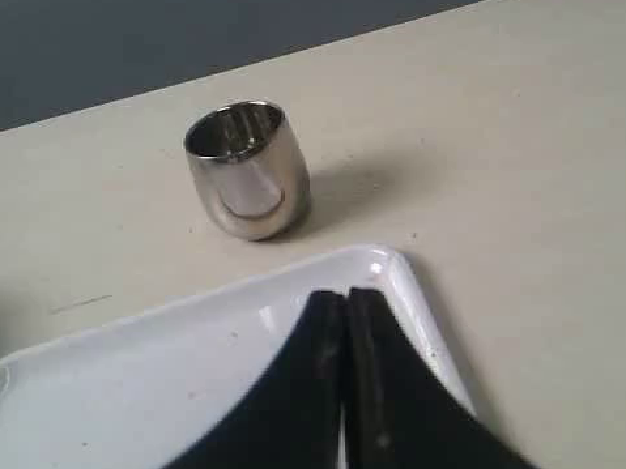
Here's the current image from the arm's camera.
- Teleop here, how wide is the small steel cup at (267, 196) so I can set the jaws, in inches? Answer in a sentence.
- The small steel cup at (267, 196) is roughly 3 in across.
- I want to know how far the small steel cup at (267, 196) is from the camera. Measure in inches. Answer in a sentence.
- The small steel cup at (267, 196) is at a depth of 16 in.
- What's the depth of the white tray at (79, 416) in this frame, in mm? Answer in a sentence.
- The depth of the white tray at (79, 416) is 341 mm.
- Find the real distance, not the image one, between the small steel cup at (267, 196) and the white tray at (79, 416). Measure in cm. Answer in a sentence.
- The small steel cup at (267, 196) and the white tray at (79, 416) sit about 16 cm from each other.
